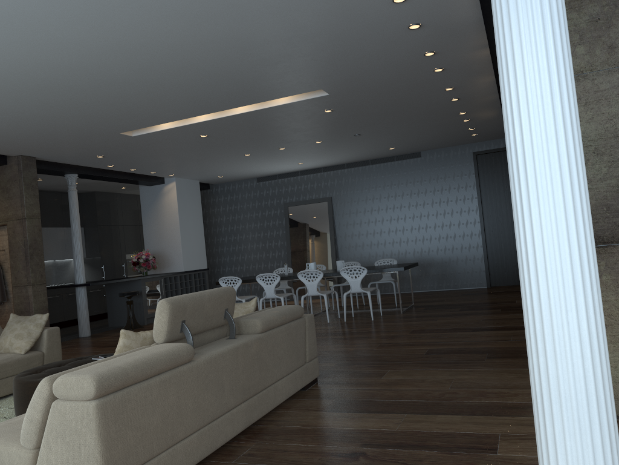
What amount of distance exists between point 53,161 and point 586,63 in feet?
26.7

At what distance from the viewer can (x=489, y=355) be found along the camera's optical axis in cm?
498

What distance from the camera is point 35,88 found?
5299 mm

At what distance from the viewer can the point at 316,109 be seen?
7.20 meters

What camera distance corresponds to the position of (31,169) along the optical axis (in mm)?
8272

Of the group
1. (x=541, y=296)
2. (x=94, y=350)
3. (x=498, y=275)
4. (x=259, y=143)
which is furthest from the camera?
(x=498, y=275)

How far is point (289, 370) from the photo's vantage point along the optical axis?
410cm

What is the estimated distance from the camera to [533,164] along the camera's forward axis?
4.12 feet

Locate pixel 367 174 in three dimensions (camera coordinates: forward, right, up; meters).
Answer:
(11.97, 1.29, 1.29)

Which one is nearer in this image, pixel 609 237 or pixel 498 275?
pixel 609 237

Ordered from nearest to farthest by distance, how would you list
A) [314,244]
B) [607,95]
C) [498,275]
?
[607,95], [498,275], [314,244]

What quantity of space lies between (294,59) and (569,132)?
4303 mm

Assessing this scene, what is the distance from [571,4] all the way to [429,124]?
5.73 metres

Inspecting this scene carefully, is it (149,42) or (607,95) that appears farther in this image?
(149,42)

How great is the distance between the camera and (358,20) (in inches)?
176

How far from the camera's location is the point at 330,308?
10.1 metres

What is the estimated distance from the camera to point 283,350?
4.04 metres

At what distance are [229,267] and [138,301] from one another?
320 centimetres

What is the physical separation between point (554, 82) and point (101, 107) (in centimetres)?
583

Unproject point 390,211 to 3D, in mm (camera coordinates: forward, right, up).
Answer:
(11780, 1773, 472)

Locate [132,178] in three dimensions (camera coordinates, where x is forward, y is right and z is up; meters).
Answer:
(10.82, -3.58, 1.08)

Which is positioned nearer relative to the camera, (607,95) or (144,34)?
(607,95)

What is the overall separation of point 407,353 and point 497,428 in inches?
91.4
